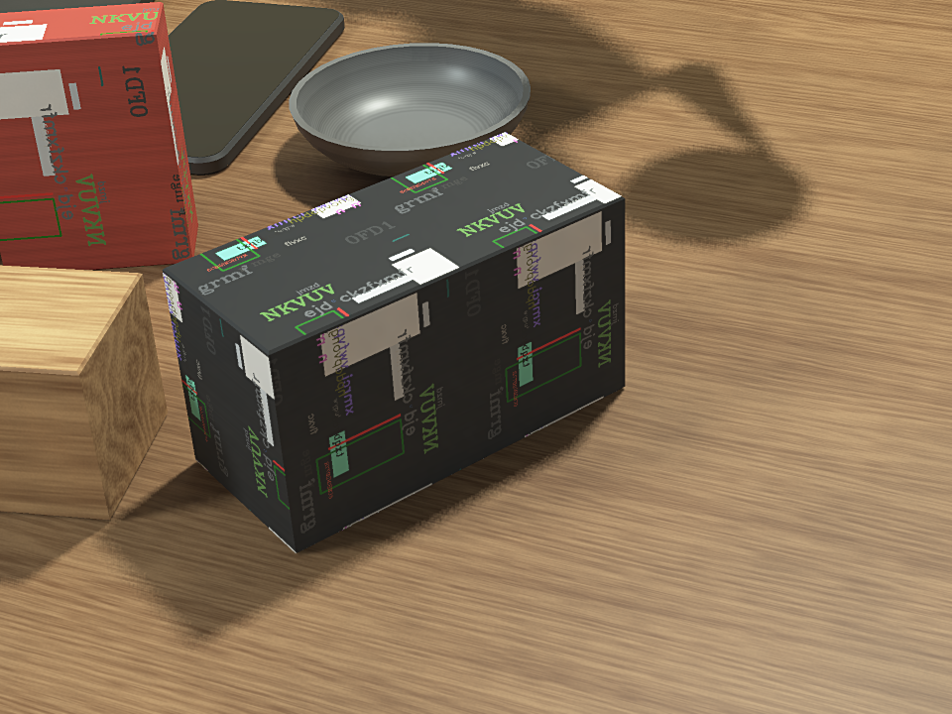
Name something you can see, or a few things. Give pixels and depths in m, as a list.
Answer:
- box (400,333): 0.508 m
- bowl (408,104): 0.751 m

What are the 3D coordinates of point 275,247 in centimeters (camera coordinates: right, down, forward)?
(-6.0, -3.3, 52.7)

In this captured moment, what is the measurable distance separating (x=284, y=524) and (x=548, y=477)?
0.276ft

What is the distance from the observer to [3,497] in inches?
21.27

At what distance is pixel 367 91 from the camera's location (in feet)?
2.46

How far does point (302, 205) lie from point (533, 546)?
22.6 cm

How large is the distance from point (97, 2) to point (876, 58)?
0.36m

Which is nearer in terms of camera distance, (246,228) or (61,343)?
(61,343)

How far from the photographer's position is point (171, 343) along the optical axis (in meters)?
0.62

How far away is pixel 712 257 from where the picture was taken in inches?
25.51

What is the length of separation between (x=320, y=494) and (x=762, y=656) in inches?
5.31

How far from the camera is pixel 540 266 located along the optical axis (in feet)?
1.75

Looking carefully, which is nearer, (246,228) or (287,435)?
(287,435)

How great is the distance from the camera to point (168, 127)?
0.63 metres

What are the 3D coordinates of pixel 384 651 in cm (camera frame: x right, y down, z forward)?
(-2.5, 8.1, 48.6)

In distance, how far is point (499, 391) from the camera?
54.5 centimetres

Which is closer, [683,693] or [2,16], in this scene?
[683,693]

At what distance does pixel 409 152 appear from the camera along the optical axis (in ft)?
2.22
